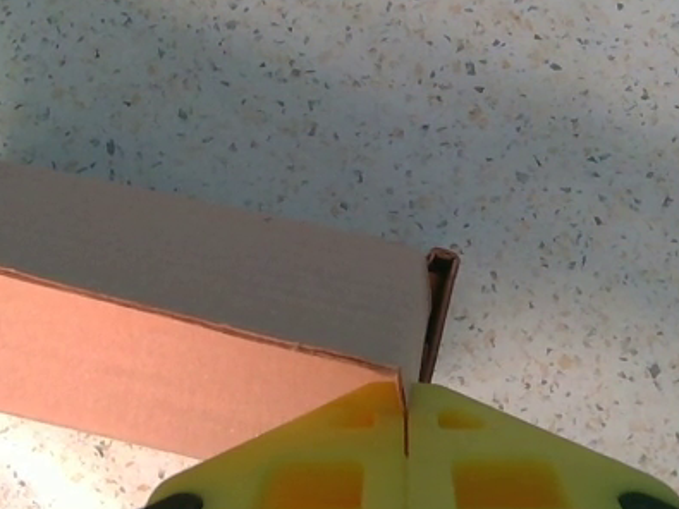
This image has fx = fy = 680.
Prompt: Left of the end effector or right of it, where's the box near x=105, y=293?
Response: left

